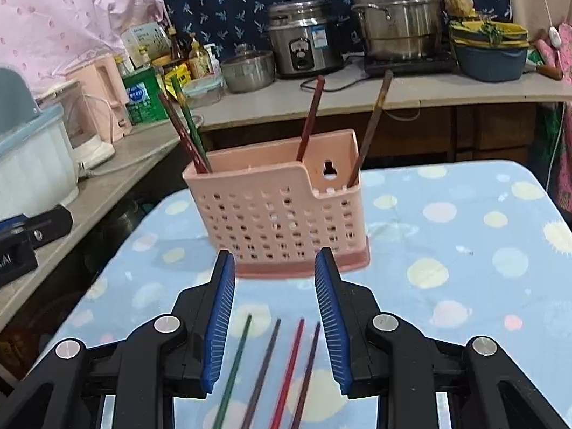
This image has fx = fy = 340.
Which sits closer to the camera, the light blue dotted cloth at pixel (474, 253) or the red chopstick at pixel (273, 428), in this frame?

The nearer one is the red chopstick.

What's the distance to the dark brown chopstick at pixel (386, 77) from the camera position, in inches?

The depth is 12.7 in.

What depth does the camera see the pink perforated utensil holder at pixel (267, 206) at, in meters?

It's 0.344 m away.

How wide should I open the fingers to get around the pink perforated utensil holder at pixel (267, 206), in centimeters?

Somewhere near 17.7 cm.

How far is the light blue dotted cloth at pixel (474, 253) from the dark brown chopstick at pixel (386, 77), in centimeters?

About 22.2 cm.

